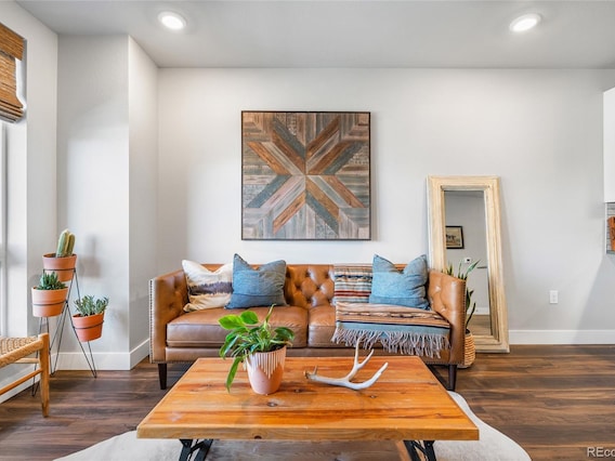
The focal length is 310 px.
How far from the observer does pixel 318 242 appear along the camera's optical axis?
2.97 metres

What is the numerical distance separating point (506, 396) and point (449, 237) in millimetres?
1367

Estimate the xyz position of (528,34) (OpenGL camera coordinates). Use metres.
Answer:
(1.74, 1.54, -2.45)

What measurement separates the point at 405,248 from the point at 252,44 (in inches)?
87.6

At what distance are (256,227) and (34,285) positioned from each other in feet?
5.53

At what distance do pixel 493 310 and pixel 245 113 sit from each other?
9.50 feet

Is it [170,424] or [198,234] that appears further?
[198,234]

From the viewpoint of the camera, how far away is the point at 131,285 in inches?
100

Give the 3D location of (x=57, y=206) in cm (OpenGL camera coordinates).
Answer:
(-199, 19, -252)

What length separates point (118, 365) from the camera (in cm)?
247

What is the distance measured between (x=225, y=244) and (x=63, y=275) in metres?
1.22

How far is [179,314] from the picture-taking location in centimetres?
234

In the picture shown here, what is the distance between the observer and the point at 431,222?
2888mm

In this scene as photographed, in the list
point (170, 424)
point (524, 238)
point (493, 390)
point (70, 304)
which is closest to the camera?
point (170, 424)

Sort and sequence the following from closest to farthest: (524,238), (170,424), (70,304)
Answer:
(170,424) → (70,304) → (524,238)

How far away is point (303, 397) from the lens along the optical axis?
4.04ft

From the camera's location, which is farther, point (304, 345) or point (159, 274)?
point (159, 274)

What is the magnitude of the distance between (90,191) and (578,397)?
377 cm

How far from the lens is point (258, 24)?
92.9 inches

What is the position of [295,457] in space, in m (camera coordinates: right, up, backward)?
(-0.06, -1.07, -1.49)

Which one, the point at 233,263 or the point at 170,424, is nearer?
the point at 170,424

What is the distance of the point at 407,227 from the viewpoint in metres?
2.97

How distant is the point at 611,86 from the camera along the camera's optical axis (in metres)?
2.96
